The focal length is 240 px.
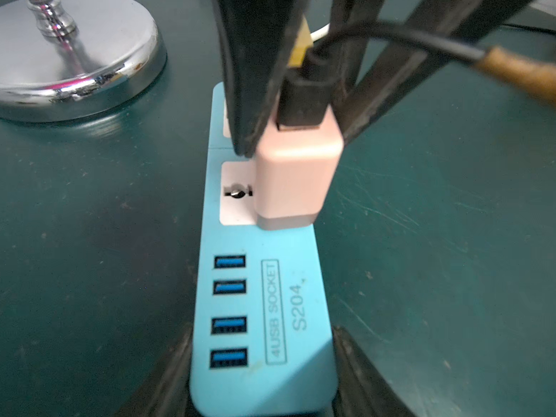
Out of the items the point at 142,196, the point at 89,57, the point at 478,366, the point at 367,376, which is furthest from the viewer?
the point at 89,57

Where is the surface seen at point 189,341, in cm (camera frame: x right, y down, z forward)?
(-3.0, 4.2, 8.0)

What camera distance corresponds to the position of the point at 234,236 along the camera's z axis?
95 mm

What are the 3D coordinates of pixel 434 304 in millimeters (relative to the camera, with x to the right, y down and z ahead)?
(76, 44, 122)

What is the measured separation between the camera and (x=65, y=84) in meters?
0.15

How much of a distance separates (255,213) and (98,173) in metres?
0.11

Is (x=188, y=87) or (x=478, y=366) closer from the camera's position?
(x=478, y=366)

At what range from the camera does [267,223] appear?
0.305 feet

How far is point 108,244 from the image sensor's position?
0.393 ft

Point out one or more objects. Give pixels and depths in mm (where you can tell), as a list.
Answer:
- pink adapter [292, 174]: 75 mm
- black cable [388, 36]

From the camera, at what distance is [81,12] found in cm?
19.0

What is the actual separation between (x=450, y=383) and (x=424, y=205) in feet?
0.28

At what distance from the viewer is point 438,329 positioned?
0.382 ft

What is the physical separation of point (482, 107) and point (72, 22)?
335 millimetres

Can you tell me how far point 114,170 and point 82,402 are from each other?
4.35 inches

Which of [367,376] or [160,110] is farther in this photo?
[160,110]

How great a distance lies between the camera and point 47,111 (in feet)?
0.50

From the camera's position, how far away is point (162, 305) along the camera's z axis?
109 mm
